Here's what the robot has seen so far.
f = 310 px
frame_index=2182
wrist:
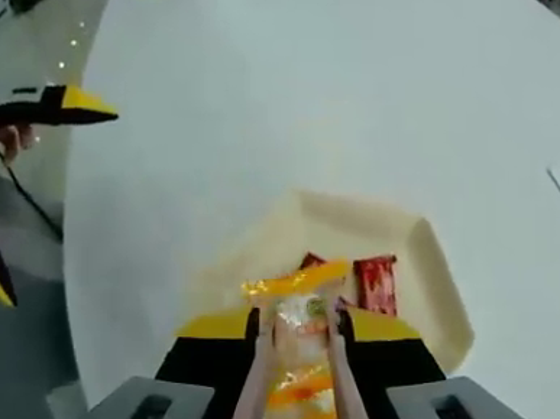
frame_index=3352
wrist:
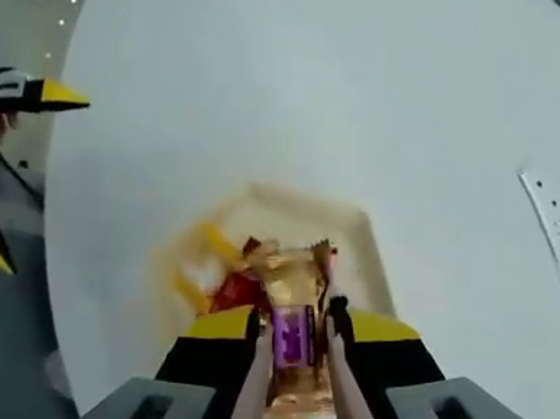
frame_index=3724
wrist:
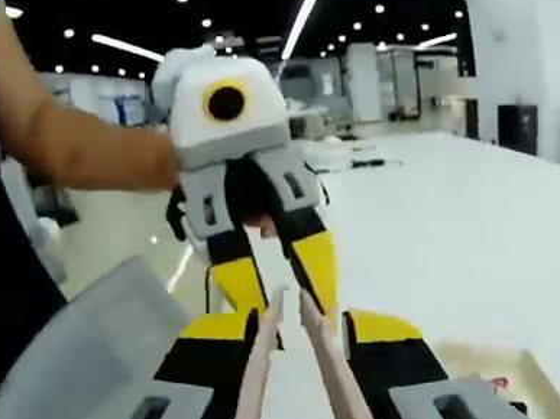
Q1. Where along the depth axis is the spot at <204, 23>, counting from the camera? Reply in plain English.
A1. Roughly 440.0 centimetres from the viewpoint.

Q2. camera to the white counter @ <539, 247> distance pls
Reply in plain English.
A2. About 44.1 centimetres from the camera.

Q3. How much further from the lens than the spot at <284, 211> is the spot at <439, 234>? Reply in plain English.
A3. Close to 39.3 centimetres.

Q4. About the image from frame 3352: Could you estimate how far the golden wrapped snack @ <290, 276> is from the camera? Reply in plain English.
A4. Around 14.1 centimetres.

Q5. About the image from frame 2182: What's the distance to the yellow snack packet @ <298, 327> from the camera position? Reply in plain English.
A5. Roughly 12.4 centimetres from the viewpoint.

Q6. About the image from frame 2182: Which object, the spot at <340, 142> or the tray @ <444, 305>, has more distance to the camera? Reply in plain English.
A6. That's the spot at <340, 142>.

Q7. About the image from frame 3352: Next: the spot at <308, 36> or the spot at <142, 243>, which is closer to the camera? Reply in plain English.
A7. The spot at <142, 243> is the nearer one.

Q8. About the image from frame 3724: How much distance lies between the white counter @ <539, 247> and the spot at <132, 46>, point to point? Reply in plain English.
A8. Looks like 598.4 centimetres.

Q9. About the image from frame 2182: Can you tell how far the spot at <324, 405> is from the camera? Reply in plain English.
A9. The depth is 18.7 centimetres.

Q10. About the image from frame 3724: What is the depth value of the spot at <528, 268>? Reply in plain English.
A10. Depth: 40.0 centimetres.

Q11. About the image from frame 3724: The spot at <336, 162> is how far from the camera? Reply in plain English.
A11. About 125.4 centimetres.

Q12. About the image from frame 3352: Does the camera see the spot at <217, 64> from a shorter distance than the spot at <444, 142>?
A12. no

